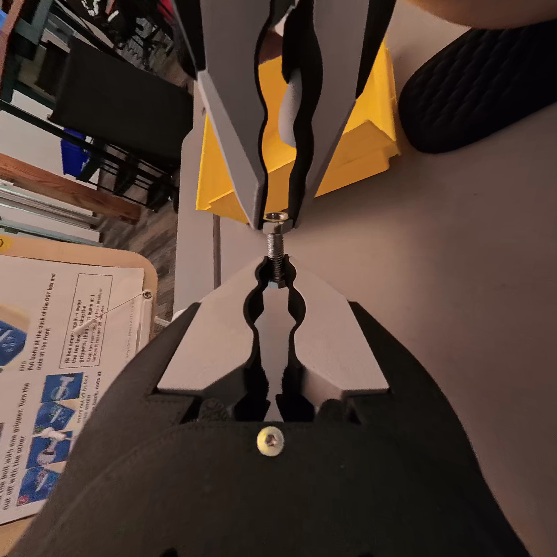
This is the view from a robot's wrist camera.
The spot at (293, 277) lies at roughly 11.5cm from the camera.
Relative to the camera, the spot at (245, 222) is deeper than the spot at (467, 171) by 19.6cm.
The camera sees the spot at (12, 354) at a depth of 27.0cm.
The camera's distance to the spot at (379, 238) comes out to 29.3cm.
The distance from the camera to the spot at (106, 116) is 75.6cm.
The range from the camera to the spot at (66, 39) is 291.4cm.
